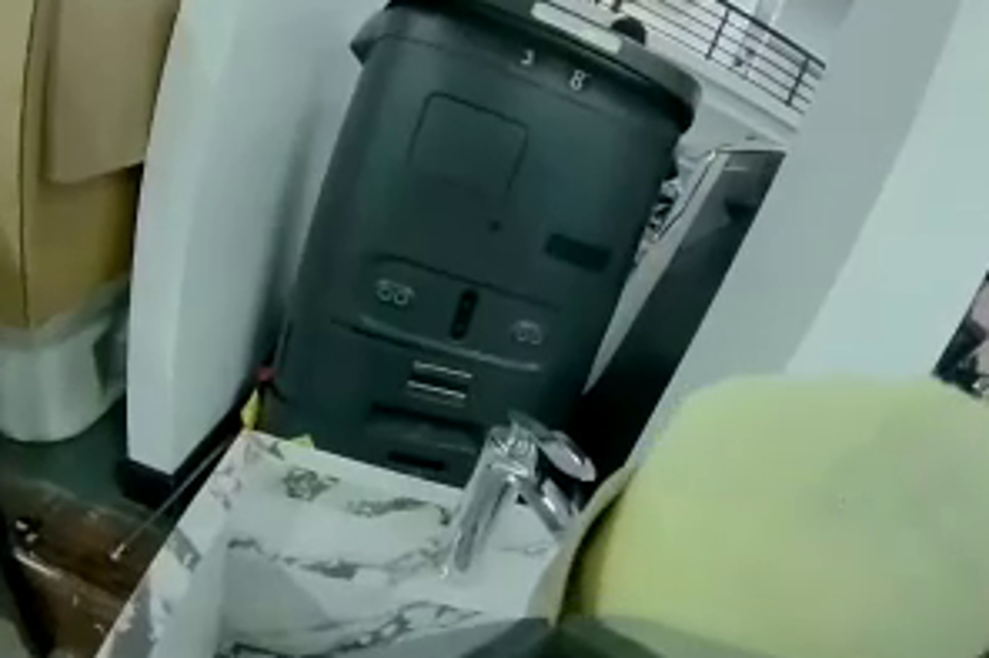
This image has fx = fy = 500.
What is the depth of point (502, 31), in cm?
63.4
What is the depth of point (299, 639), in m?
0.407
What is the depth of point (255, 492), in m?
0.395
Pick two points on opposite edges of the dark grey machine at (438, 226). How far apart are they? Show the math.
Real span: about 52.1 cm
Edges: (326, 180), (616, 299)
Apparent span = sqrt((616 - 326)^2 + (299 - 180)^2) = 313 px
